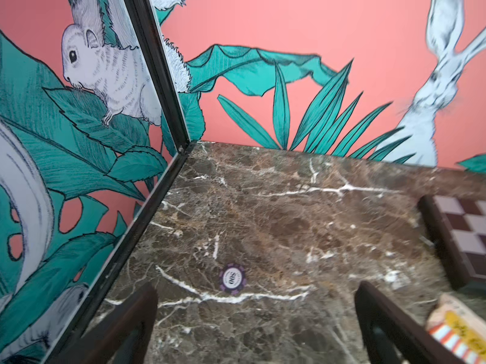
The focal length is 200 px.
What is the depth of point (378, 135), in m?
0.46
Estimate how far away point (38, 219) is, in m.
0.26
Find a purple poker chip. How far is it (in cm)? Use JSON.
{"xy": [232, 276], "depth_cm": 30.1}
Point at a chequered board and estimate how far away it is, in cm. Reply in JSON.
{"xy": [485, 241], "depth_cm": 29.6}
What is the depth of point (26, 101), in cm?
23.1
